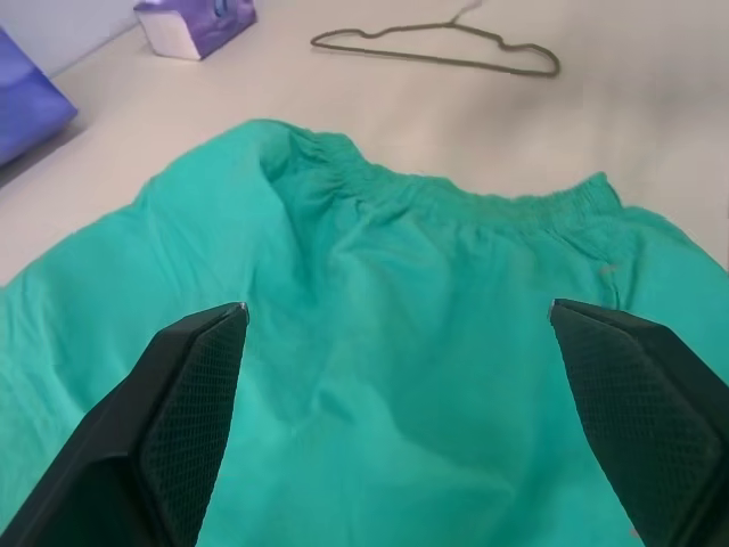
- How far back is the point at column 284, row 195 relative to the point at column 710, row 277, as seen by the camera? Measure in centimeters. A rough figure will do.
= 10
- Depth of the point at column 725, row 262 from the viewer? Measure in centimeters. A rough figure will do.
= 25
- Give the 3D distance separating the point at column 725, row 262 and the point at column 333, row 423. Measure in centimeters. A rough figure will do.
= 24
